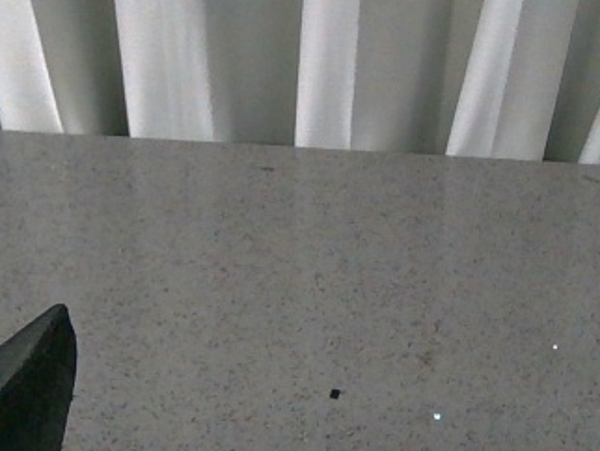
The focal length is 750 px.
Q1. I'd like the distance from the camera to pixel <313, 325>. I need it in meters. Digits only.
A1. 0.485

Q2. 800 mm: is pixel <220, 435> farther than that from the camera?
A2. no

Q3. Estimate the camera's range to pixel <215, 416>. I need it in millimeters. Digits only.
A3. 423

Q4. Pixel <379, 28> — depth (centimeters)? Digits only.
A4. 60.4

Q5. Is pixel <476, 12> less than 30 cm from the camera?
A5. no

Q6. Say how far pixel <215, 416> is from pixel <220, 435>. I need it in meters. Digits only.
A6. 0.014

